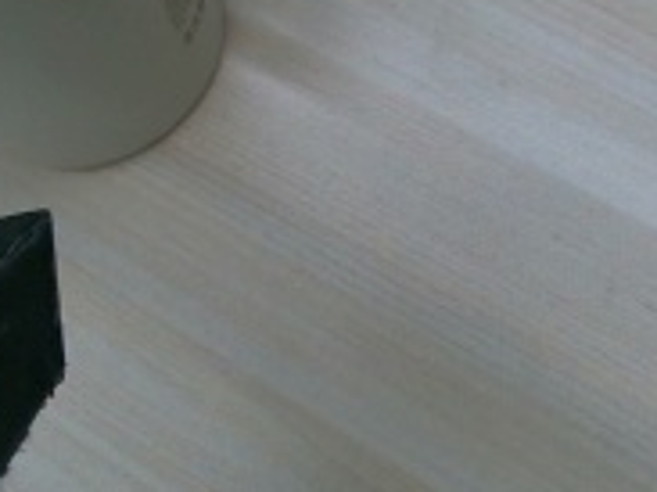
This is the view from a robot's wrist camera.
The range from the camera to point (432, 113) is 204 millimetres.
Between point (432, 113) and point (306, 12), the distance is 45 millimetres.
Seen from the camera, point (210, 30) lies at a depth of 198 millimetres.
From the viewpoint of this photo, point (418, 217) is 198 millimetres away.
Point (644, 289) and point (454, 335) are 47 millimetres apart.
